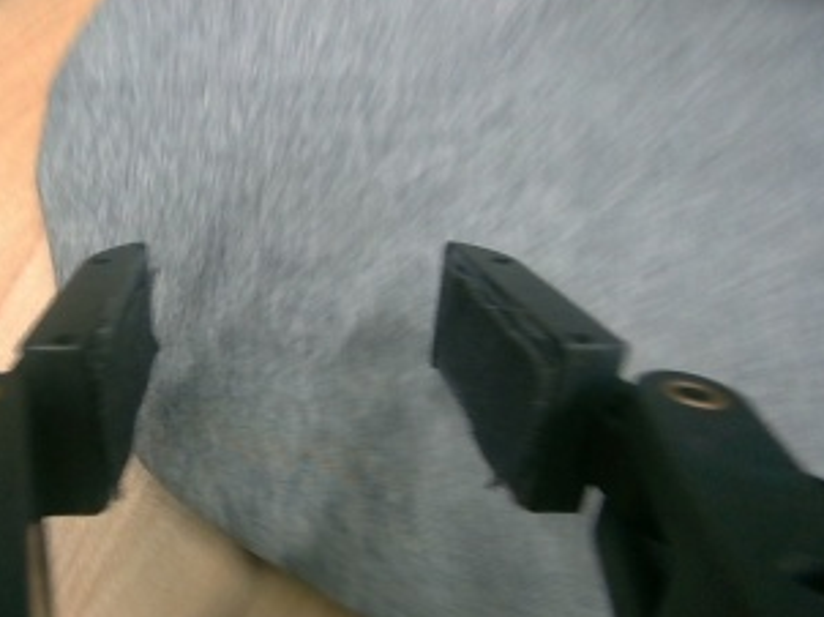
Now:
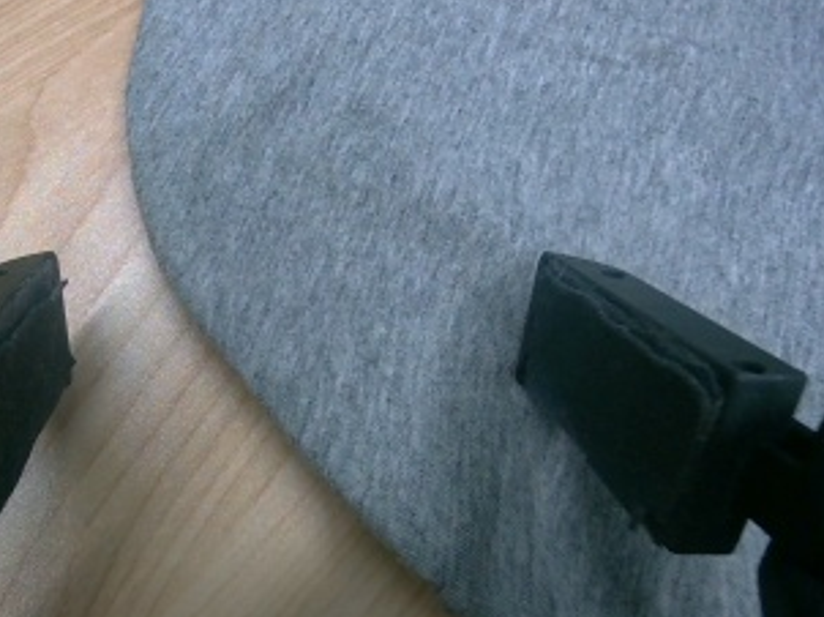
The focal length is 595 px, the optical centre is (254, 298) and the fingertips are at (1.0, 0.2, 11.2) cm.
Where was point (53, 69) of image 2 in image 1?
out of view
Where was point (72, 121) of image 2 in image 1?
[5, 192]
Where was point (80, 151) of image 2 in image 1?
[13, 217]
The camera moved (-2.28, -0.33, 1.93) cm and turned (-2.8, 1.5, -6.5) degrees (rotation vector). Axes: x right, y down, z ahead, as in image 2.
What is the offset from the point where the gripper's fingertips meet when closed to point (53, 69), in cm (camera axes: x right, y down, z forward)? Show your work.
Same point in image 1: out of view, so can't triangulate
Estimated depth: about 12.4 cm
Right of the camera = (x - centre x) * depth / focal length = (53 - 254) * 12.4 / 595 = -4.2 cm
Down from the camera = (y - centre y) * depth / focal length = (69 - 298) * 12.4 / 595 = -4.8 cm
From the fingertips = (right, down, depth) - fingertips = (-4.2, -4.8, 12.4) - (1.0, 0.2, 11.2) = (-5.2, -5.0, 1.2) cm
Between the fingers? no
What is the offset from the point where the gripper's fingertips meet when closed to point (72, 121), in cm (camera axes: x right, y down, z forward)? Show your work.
Same point in image 1: (5, 192)
Lens distortion: small
Without the rotation = (5, 192) rotated by (2.8, -1.5, 6.5) degrees = (-1, 131)
Disparity in x = -1 - 72 = -73 px
Pixels from centre = -1 - 254 = -255 px
Depth = (focal length * move right - pixels from centre * move ahead) / disparity = (595 * (-2.28) - (-255) * 1.93) / (-73) = (-1356.6 - (-492.15)) / (-73) = -864.45 / (-73) = 11.8 cm
Right of the camera = (x - centre x) * depth / focal length = (72 - 254) * 11.8 / 595 = -3.6 cm
Down from the camera = (y - centre y) * depth / focal length = (121 - 298) * 11.8 / 595 = -3.5 cm
From the fingertips = (right, down, depth) - fingertips = (-3.6, -3.5, 11.8) - (1.0, 0.2, 11.2) = (-4.6, -3.7, 0.6) cm
Between the fingers? no
